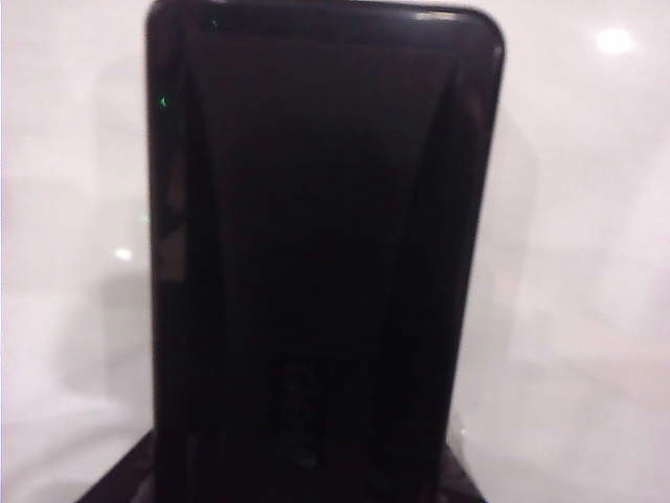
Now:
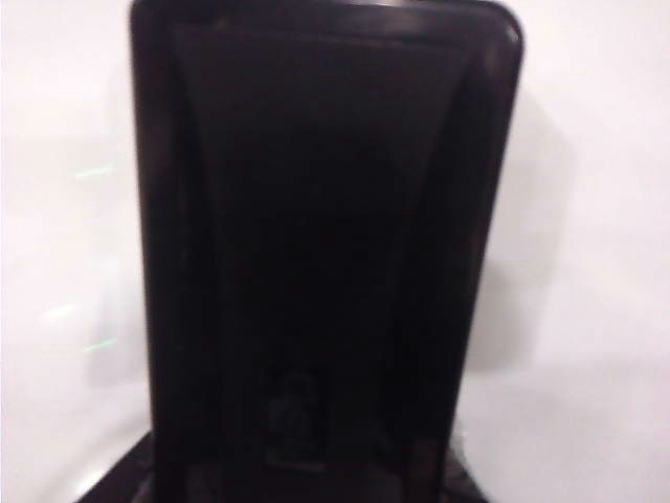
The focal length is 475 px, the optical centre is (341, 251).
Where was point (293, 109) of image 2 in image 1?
moved
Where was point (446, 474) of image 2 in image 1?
on the gripper
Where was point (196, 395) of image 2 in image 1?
moved
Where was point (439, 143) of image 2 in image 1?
moved
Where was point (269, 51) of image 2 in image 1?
moved
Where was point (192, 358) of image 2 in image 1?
moved
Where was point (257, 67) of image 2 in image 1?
moved
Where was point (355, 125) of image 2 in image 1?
moved
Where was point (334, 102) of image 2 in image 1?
moved
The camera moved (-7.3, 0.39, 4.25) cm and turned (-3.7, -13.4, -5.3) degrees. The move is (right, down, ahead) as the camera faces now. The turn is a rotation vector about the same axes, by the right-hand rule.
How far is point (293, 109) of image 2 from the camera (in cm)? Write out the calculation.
Same point in image 1: it moved, so can't triangulate
Depth by eye: about 7.2 cm
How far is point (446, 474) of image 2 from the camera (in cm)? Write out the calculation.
Same point in image 1: it moves with the camera, so can't triangulate
Depth by eye: about 8.7 cm
